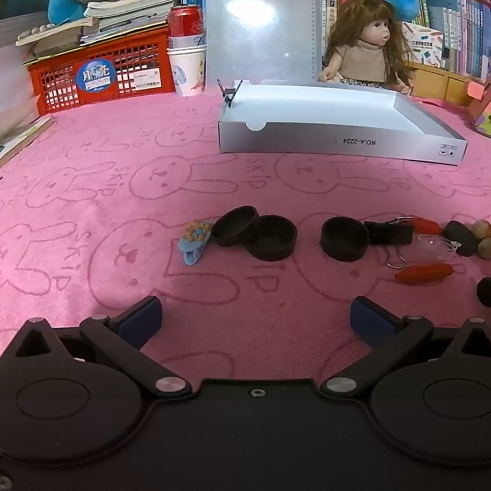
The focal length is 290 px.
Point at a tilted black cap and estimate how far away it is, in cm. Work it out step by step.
Pixel: (236, 226)
Endpoints: (218, 244), (253, 206)
Size in the image = √((253 - 218)² + (244 - 206)²) = 52 px
Actual size ≈ 3.5 cm
Depth = focal length × actual size / size in the image = 290 × 3.5 / 52 = 19.5 cm
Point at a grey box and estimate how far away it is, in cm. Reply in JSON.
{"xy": [338, 138], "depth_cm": 28.1}
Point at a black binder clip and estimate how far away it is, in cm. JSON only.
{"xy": [390, 236], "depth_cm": 18.7}
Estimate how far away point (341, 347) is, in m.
0.137
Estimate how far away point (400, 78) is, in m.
0.468
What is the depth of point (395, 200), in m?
0.234
